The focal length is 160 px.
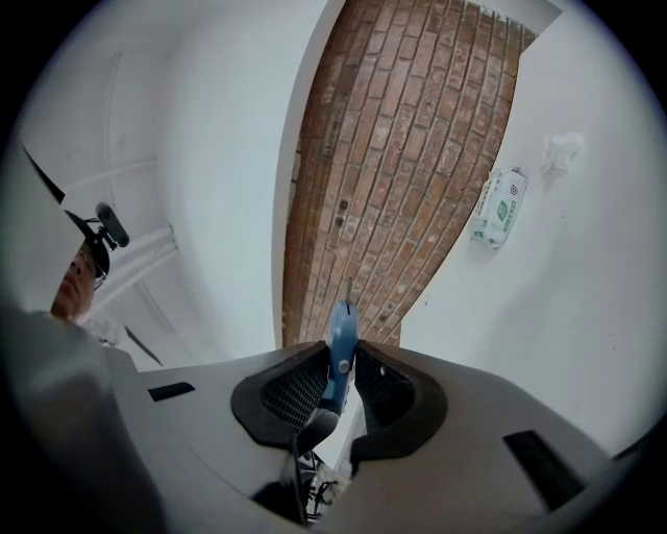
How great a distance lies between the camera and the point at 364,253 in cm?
64.7

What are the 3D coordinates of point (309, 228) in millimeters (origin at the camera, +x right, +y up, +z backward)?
(-139, 163, -687)

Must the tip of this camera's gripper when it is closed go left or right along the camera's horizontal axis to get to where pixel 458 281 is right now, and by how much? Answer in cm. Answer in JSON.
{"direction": "right", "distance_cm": 33.5}

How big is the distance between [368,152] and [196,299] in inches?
93.53

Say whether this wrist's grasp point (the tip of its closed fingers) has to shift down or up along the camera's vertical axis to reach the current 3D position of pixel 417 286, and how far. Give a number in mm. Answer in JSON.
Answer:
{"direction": "down", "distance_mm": 36}

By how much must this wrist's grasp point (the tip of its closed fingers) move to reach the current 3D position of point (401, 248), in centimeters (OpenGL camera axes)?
(24.3, 11.6, -47.1)

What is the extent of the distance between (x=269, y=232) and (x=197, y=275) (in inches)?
48.32

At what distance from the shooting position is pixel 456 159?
0.371 meters

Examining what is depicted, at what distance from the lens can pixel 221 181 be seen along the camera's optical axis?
0.577m

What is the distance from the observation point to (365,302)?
30.00 inches

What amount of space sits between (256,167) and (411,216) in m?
0.586

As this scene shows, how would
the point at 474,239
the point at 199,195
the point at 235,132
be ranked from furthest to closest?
the point at 199,195 → the point at 235,132 → the point at 474,239

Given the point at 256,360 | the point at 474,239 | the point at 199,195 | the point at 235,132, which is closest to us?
the point at 256,360

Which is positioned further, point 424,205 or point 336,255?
point 336,255

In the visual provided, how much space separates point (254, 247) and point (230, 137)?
0.493 meters

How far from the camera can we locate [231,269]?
84.9cm

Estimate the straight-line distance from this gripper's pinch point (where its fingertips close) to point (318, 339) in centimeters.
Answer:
110.3

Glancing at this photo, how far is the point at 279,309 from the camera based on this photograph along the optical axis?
0.952 m

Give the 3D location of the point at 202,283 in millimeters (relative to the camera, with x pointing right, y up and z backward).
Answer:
(-1284, -168, -1193)

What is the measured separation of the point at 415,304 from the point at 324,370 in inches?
24.80

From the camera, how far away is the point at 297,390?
6.9 cm

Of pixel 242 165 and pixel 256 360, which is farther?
pixel 242 165

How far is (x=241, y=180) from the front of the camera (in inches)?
21.08

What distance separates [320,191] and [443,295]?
0.576 m

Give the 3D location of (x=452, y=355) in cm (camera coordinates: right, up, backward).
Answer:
(24.5, -19.6, -27.1)

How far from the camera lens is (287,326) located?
116.2cm

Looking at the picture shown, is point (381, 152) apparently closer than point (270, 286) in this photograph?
Yes
